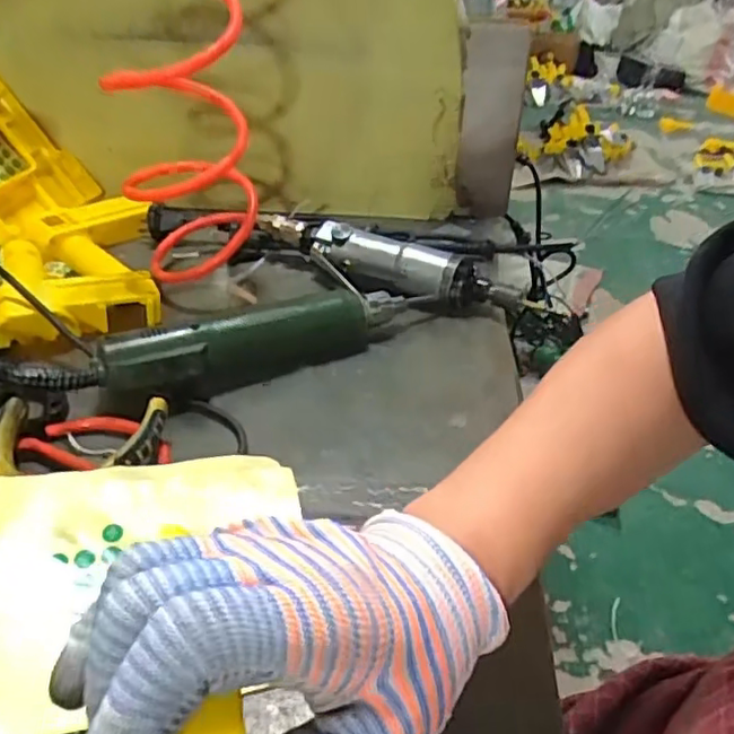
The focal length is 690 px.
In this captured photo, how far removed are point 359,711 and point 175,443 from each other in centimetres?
27.0

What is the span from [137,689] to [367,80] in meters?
0.545

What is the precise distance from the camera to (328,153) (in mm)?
675

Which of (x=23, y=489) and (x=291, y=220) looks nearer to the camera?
(x=23, y=489)

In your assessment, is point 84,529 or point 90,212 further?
point 90,212

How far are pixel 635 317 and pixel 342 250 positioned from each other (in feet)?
0.972

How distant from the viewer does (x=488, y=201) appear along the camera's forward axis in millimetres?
705

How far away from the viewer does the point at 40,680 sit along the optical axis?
29.3 centimetres

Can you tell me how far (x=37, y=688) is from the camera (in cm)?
29.0

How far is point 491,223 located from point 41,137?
0.457 metres

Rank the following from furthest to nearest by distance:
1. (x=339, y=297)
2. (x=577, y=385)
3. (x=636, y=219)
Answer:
(x=636, y=219) → (x=339, y=297) → (x=577, y=385)

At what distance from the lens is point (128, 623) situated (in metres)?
0.175

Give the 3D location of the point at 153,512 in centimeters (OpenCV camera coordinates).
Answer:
(-10.9, 7.4, 35.6)

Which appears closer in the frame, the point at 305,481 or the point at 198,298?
the point at 305,481

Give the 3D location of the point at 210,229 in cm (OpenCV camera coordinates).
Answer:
(-14.2, -12.5, 62.8)

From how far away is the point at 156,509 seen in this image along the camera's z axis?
14.05 inches

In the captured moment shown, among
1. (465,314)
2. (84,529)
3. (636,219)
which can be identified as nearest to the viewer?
(84,529)

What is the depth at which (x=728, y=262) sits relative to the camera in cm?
31.4

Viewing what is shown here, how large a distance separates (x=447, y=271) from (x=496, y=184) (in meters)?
0.197

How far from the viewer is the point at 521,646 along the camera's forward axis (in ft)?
0.935

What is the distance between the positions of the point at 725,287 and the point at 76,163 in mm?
625

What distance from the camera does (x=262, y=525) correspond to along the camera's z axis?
0.226 metres

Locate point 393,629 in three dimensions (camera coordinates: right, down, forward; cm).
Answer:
(0.7, 7.2, 19.0)
